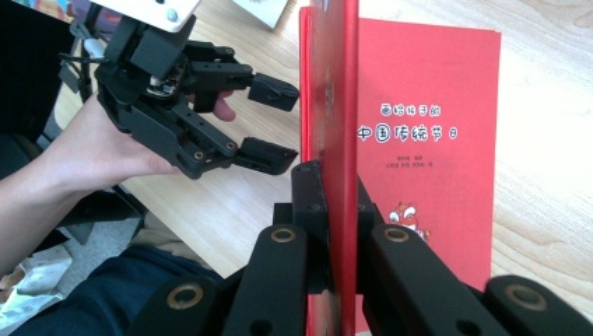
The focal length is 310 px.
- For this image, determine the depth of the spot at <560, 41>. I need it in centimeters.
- 24.8 centimeters
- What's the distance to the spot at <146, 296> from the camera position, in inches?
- 14.4 inches
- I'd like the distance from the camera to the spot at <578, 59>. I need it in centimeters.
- 24.5 centimeters
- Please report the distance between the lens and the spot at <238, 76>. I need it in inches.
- 9.2 inches
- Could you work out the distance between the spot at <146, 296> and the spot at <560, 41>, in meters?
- 0.490 meters
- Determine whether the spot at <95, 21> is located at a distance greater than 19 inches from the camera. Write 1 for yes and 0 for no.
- 0
